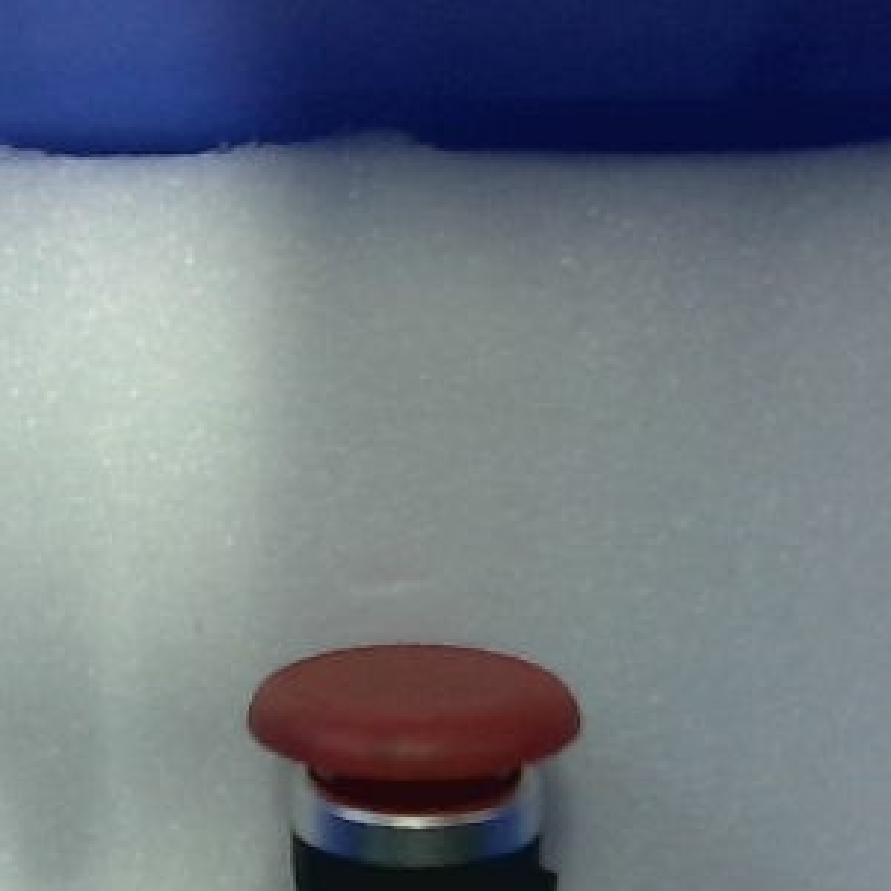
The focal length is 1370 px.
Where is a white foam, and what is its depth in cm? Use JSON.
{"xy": [111, 439], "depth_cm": 17.8}
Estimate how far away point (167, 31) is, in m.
0.158
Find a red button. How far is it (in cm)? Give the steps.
Location: (412, 714)
Edge pixels: (250, 714), (578, 714)
Size in pixels = 578 − 250 = 328 px
Physical size ≈ 3.7 cm
Depth = focal length × physical size ÷ size in pixels = 1370 × 3.7 ÷ 328 = 15.5 cm
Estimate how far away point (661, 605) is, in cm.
17.9
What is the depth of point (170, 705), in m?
0.182
